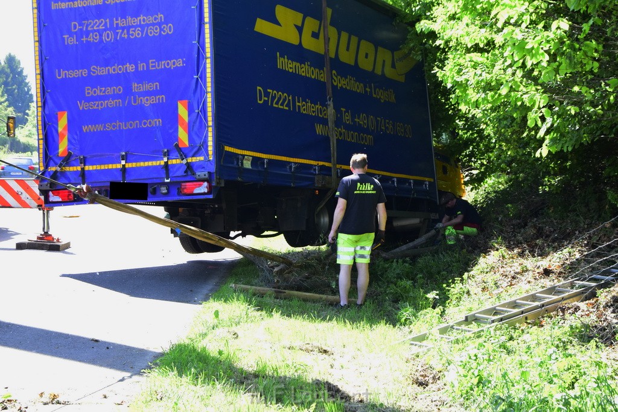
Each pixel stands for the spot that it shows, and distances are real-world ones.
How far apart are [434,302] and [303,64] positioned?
13.2 feet

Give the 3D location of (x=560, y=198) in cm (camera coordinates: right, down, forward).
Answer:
(368, -11, 952)

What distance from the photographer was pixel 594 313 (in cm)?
596

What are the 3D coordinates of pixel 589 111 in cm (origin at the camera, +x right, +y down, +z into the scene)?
(275, -93, 640)

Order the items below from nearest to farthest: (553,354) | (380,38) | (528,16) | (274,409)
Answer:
(274,409), (553,354), (528,16), (380,38)

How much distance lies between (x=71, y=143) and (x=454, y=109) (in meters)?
7.66

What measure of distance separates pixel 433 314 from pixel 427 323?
203 millimetres

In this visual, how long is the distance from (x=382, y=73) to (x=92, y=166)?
528 centimetres

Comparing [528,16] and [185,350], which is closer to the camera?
[185,350]

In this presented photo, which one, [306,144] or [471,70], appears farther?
[306,144]

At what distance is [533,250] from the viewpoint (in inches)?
332

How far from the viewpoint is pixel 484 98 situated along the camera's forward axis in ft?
23.6

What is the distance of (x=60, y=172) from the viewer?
28.7 feet

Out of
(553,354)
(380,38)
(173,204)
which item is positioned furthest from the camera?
(380,38)

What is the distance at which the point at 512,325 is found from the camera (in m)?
5.78

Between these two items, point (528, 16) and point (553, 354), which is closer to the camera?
point (553, 354)

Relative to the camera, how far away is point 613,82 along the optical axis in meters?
5.77

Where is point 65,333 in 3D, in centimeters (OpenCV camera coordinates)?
(-219, 115, 586)

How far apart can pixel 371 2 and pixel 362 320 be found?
20.7 feet

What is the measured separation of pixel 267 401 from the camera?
13.3 ft

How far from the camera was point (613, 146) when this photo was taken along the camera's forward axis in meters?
8.92

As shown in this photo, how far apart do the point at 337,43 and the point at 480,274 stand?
14.1 ft

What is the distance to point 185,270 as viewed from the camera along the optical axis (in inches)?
395
